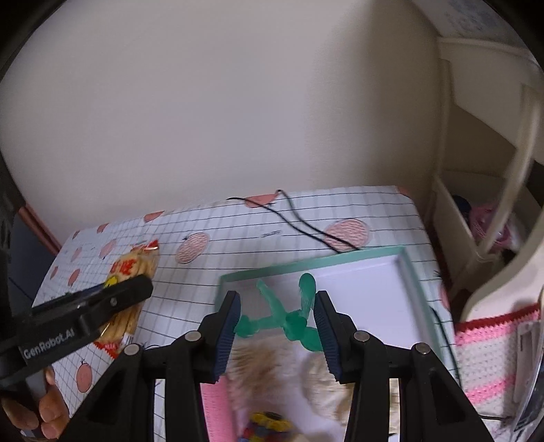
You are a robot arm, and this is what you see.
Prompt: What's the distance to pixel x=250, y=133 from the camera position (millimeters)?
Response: 358 millimeters or so.

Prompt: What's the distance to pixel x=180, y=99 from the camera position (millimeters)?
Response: 319 millimeters or so.

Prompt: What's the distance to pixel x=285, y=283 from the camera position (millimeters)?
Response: 242 millimeters or so.

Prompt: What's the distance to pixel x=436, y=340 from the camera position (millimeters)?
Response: 125 millimeters or so.

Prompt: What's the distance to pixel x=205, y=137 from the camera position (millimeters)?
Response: 371 millimeters or so.

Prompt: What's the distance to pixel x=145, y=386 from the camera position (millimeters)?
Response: 49 millimeters or so.

